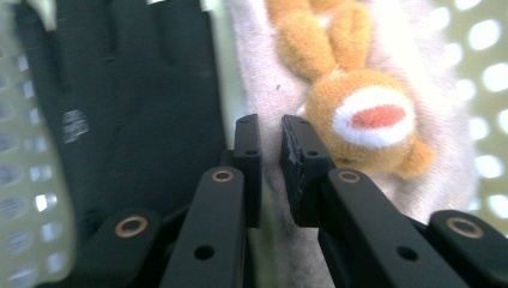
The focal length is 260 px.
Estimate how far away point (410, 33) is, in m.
0.110
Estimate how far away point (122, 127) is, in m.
0.120
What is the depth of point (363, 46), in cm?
11.2
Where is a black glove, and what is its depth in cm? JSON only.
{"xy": [122, 65], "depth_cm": 12.4}
